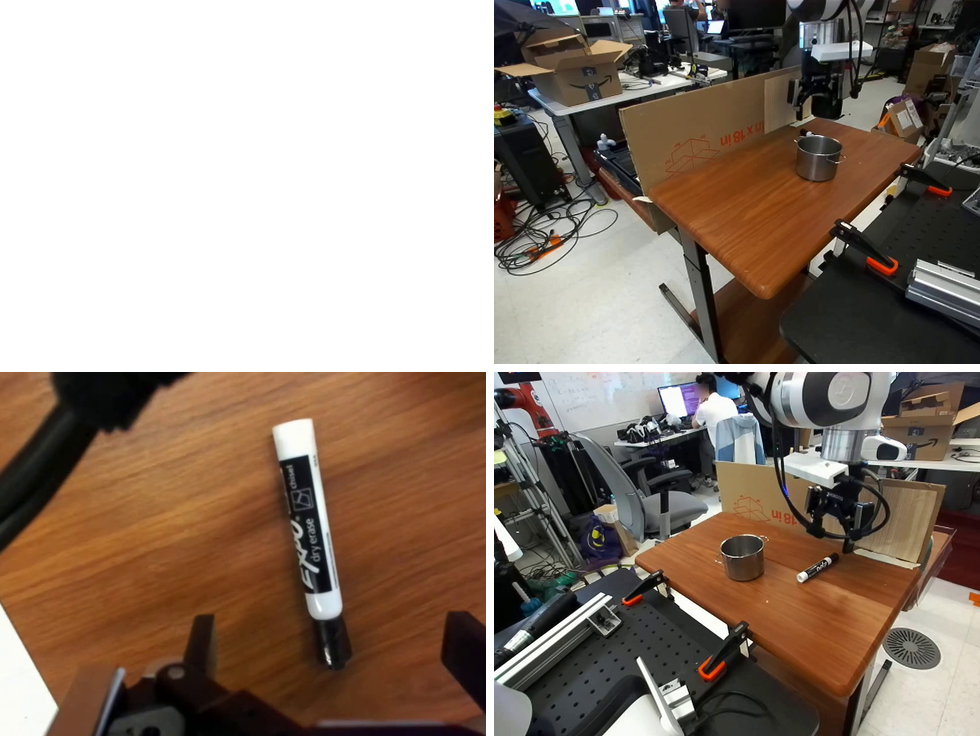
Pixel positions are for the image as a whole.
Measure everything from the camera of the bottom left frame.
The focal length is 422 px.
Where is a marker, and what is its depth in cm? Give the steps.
Position in the image: (311, 533)
Opposite edges: (291, 421), (333, 669)
Size in the image = √((333 − 291)² + (669 − 421)²) = 252 px
Actual size ≈ 11.9 cm
Depth = focal length × actual size ÷ size in the image = 422 × 11.9 ÷ 252 = 19.9 cm
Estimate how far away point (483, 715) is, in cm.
22.3
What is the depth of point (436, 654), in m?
0.22
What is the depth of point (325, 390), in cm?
19.0
